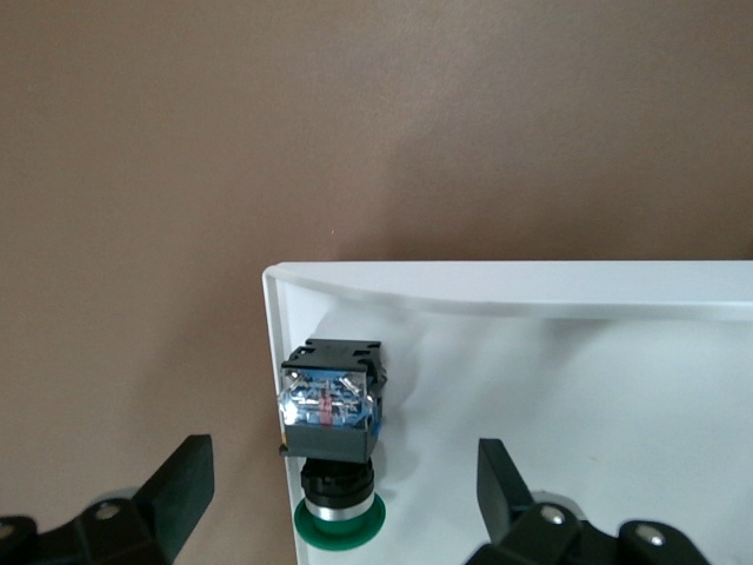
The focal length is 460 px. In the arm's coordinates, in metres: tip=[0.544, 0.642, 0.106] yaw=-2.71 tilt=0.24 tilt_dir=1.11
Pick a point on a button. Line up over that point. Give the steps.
Button: pixel (335, 411)
Where the gripper would land: (366, 407)
Offset right in the image ≈ -0.013 m
Offset up in the image ≈ -0.003 m
Image right, in the arm's axes = (cos(yaw), sin(yaw)) = (cos(-2.71), sin(-2.71)) = (-0.908, -0.418)
Image up, in the arm's axes = (-sin(yaw), cos(yaw)) = (0.418, -0.908)
Move = offset right × image right + offset up × image up = -0.013 × (-0.908, -0.418) + (-0.003) × (0.418, -0.908) = (0.011, 0.008) m
Goal = tip + move = (0.544, 0.642) + (0.011, 0.008) = (0.555, 0.650) m
Distance to move = √(0.011² + 0.008²) = 0.014 m
Lined up before the move (within 0.02 m)? 0.014 < 0.02, so yes
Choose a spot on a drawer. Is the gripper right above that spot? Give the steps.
Drawer: pixel (588, 352)
Where the gripper would land: (366, 407)
Offset right in the image ≈ 0.093 m
Offset up in the image ≈ 0.019 m
Image right, in the arm's axes = (cos(yaw), sin(yaw)) = (cos(-2.71), sin(-2.71)) = (-0.908, -0.418)
Image up, in the arm's axes = (-sin(yaw), cos(yaw)) = (0.418, -0.908)
Move = offset right × image right + offset up × image up = 0.093 × (-0.908, -0.418) + 0.019 × (0.418, -0.908) = (-0.077, -0.056) m
Goal = tip + move = (0.544, 0.642) + (-0.077, -0.056) = (0.467, 0.586) m
Distance to move = √((-0.077)² + (-0.056)²) = 0.095 m
Lined up (within 0.02 m)? 0.095 ≥ 0.02, so no
